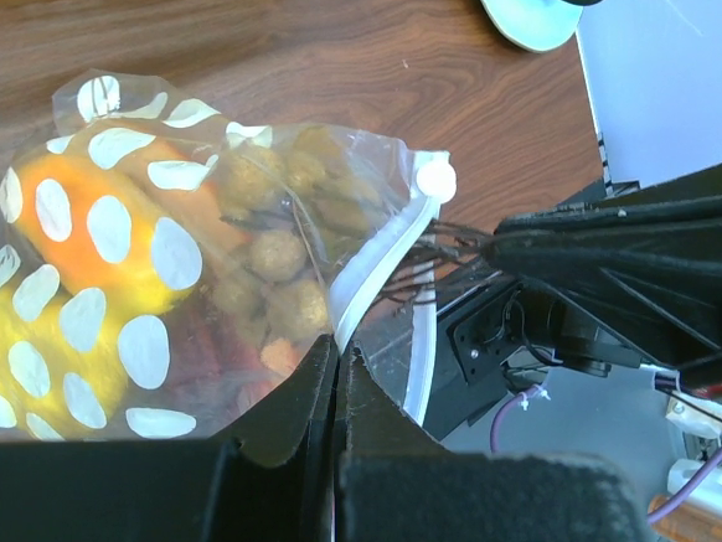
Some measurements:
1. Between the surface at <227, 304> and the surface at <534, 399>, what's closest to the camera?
The surface at <227, 304>.
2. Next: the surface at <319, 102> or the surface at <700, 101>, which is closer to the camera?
The surface at <319, 102> is the nearer one.
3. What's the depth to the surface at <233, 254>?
The camera is 187 millimeters from the surface at <233, 254>.
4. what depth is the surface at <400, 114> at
Maybe 449 millimeters.
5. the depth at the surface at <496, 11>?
I'd say 487 millimeters.
